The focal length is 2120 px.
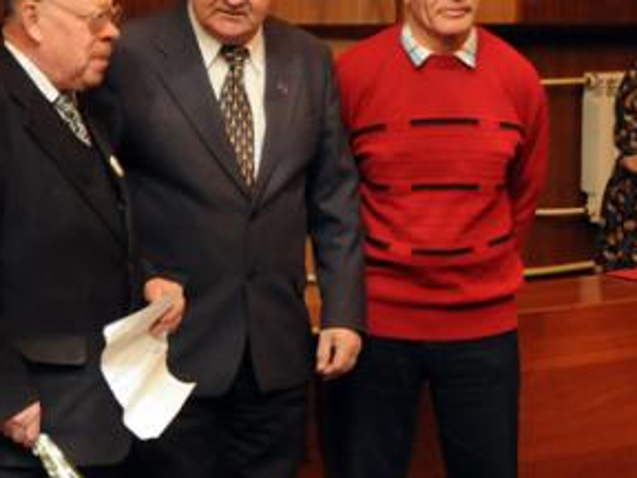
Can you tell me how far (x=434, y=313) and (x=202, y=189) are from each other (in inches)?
22.5

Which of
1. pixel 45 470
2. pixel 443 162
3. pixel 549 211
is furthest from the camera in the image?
pixel 549 211

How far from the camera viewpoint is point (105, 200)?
3571 millimetres

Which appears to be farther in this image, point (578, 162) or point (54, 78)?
point (578, 162)

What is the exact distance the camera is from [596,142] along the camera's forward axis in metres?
8.35

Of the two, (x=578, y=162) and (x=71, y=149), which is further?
(x=578, y=162)

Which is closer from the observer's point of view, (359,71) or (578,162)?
(359,71)

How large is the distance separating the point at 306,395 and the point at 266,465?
169 mm

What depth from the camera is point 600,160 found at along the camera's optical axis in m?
8.35

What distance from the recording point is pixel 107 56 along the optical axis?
356cm

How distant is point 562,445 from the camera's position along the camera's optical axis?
470 centimetres

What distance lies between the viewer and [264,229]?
384 cm

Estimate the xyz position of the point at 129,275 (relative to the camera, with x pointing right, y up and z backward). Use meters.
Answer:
(-0.33, -0.06, -3.64)

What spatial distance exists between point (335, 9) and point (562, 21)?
3.71 feet

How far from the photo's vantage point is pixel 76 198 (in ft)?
11.5

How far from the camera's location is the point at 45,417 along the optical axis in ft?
11.5

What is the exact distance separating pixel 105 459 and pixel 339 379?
0.75 m

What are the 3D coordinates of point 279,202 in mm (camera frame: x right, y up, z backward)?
(-71, 66, -3871)

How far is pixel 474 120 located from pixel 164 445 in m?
0.89

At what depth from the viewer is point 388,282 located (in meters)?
4.09

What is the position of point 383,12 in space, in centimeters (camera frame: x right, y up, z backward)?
(22, 79, -742)

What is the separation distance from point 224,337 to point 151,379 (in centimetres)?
23

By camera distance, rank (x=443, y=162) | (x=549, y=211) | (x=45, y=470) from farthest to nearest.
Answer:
(x=549, y=211) → (x=443, y=162) → (x=45, y=470)
